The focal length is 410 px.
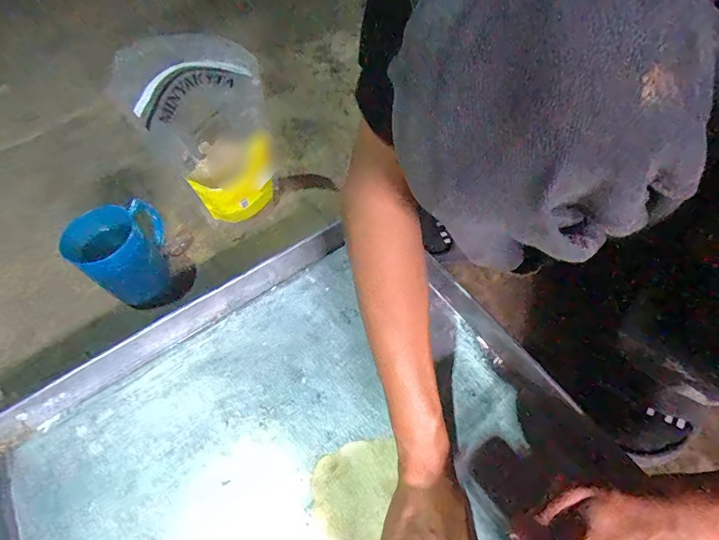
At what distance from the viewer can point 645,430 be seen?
15.41 inches

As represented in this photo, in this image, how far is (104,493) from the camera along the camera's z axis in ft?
1.34

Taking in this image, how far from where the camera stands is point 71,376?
0.43 m

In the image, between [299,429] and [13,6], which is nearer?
[13,6]

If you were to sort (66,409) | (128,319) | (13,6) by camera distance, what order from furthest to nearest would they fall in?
(128,319) → (66,409) → (13,6)

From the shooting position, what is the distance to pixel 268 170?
0.58m

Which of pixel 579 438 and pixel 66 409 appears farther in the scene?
pixel 66 409

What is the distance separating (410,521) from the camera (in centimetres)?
34.1

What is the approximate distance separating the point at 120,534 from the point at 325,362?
0.25 metres

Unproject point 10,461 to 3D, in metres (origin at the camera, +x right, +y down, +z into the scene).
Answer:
(-0.353, 0.194, 0.417)

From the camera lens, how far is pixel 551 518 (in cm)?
30.3

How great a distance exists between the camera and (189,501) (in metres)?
0.41

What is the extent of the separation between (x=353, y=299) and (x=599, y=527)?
32.1 cm

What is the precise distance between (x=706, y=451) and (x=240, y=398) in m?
0.49

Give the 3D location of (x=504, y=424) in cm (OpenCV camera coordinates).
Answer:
(15.1, 16.2, 43.1)

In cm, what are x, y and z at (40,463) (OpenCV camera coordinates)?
(-32.5, 19.7, 42.0)

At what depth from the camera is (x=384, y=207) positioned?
0.32 metres

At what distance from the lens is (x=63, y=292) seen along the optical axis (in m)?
0.53

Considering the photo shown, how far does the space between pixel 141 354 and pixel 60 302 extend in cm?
14.6

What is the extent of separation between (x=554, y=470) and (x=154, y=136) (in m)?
0.54

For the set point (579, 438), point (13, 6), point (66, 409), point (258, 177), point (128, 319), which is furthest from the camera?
point (258, 177)

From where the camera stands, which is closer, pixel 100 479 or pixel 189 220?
pixel 100 479

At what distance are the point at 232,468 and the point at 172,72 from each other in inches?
15.95
